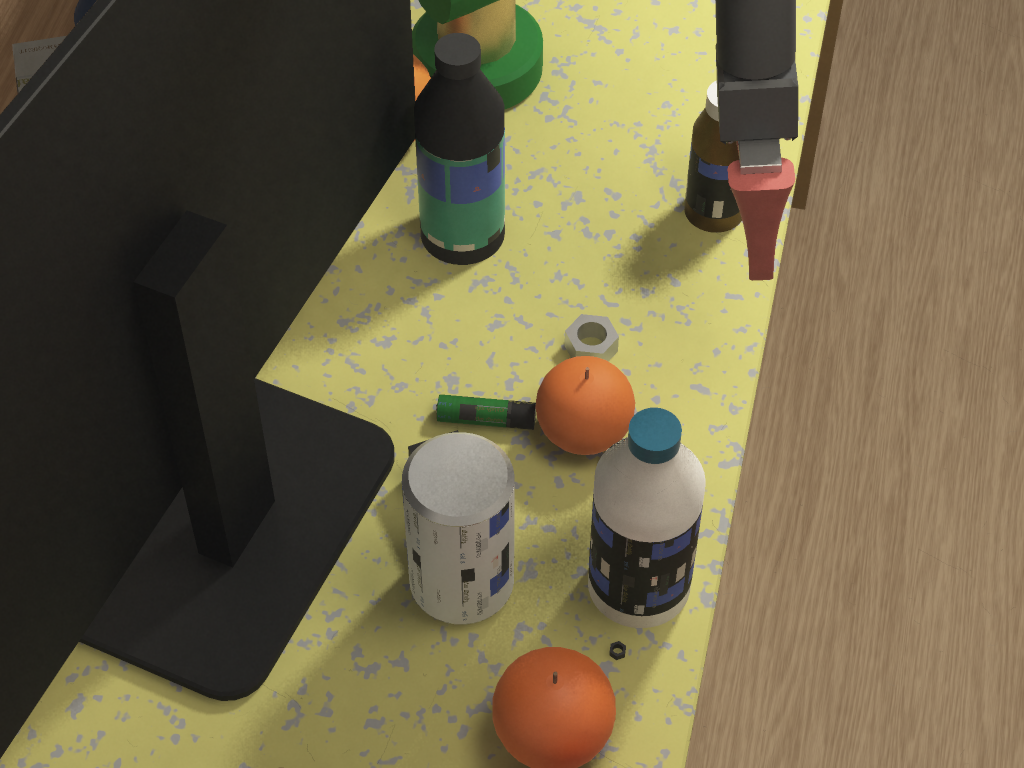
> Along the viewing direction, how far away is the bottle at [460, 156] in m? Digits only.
1.31
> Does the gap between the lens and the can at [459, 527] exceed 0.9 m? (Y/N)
Y
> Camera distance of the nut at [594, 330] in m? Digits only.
1.36
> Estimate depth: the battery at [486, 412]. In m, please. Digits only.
1.31
